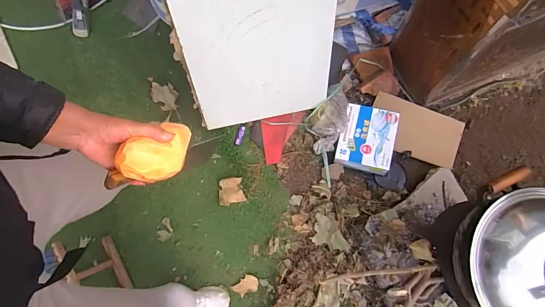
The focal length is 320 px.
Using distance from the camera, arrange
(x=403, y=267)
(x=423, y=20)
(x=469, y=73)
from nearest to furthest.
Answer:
(x=403, y=267)
(x=423, y=20)
(x=469, y=73)

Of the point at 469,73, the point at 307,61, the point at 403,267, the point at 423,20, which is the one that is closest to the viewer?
the point at 403,267

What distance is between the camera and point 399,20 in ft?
4.131

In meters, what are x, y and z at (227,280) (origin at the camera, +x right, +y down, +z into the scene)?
(-0.168, 0.471, 1.181)

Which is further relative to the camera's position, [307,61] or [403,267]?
[307,61]

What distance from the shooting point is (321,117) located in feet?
3.981

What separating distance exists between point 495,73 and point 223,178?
1187 mm

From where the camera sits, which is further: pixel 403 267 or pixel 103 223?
pixel 103 223

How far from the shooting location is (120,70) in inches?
52.36

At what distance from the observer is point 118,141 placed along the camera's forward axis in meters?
0.472

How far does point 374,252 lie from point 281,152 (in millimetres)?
487

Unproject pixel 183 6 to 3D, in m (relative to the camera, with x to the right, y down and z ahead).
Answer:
(-0.239, -0.392, 0.851)

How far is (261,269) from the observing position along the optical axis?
3.860 feet

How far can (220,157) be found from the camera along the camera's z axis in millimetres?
1256

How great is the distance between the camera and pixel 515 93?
1.337m

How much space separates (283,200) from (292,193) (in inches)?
2.01

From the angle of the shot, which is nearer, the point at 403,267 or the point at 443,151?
the point at 403,267

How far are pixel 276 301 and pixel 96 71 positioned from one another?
1156mm

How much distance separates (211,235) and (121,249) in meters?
0.336

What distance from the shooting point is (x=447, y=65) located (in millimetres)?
1195

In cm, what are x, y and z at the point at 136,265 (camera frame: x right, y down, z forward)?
(-50.2, 41.5, 117.6)

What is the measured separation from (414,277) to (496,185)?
39.0 cm

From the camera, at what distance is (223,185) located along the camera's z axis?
1.225 meters
